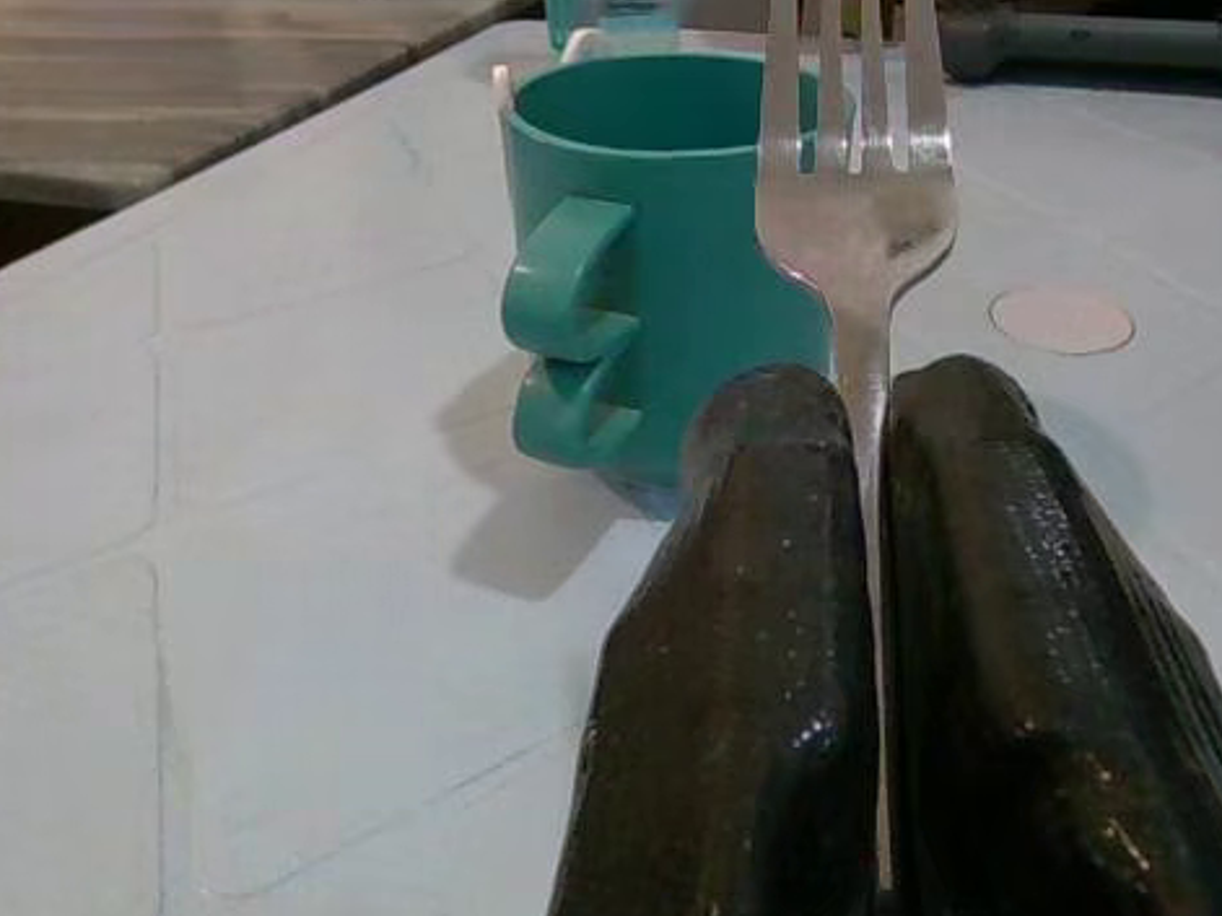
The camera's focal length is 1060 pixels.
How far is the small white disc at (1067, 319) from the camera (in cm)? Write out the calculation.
Actual size ≈ 4.6 cm
Edges: (989, 319), (1132, 319)
Size in pixels = 1132 - 989 = 143 px
Depth = focal length × actual size / size in pixels = 1060 × 4.6 / 143 = 34.1 cm
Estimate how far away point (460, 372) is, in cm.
30.6
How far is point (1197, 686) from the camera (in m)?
0.06
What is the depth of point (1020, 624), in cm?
6.0
